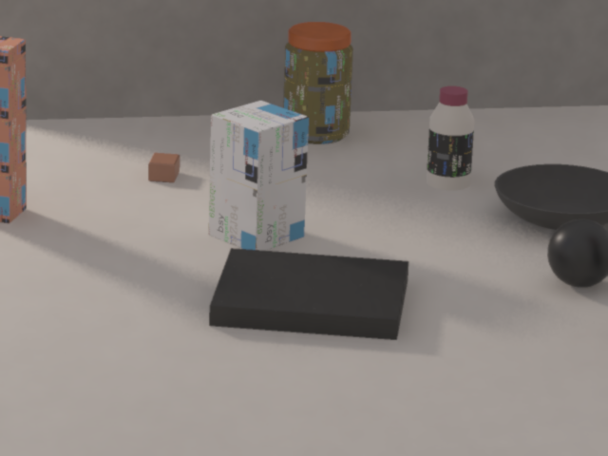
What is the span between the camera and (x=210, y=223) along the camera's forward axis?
98.55 inches

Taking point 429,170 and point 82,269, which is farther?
point 429,170

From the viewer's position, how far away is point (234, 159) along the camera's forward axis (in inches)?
96.62

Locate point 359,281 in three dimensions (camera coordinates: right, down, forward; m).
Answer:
(0.053, 0.051, 2.352)

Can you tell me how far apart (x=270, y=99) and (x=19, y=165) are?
47.8 cm

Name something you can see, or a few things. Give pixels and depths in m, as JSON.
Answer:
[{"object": "bowl", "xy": [555, 194], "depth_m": 2.629}, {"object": "block", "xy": [163, 167], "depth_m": 2.640}]

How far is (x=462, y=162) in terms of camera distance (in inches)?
104.18

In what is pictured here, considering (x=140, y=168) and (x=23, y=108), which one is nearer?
(x=23, y=108)

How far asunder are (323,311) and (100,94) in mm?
690

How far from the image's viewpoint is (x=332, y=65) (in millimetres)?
2741

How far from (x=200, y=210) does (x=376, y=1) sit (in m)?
0.452

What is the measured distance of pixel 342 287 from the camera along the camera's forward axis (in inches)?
92.04

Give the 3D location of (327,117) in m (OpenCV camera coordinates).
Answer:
(0.026, -0.123, 2.761)

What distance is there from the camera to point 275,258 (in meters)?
2.398

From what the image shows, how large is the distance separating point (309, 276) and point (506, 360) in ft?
0.732

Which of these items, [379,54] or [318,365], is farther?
[379,54]

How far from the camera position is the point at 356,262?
7.863ft

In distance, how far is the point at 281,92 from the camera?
2.920 m
